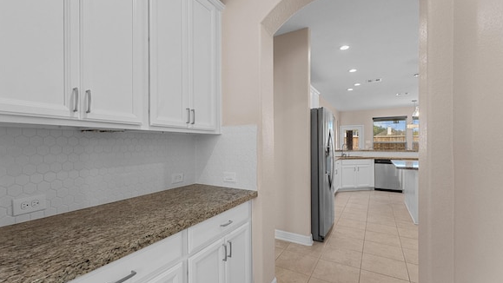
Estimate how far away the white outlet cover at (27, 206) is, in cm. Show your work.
Edge pixels: (11, 208), (46, 201)
True span ≈ 17.8 cm
Span in the image = √((46 - 11)² + (208 - 201)²) = 36 px
Focal length ≈ 230 px
Depth = focal length · true span / span in the image = 230 · 17.8 / 36 = 113.7 cm
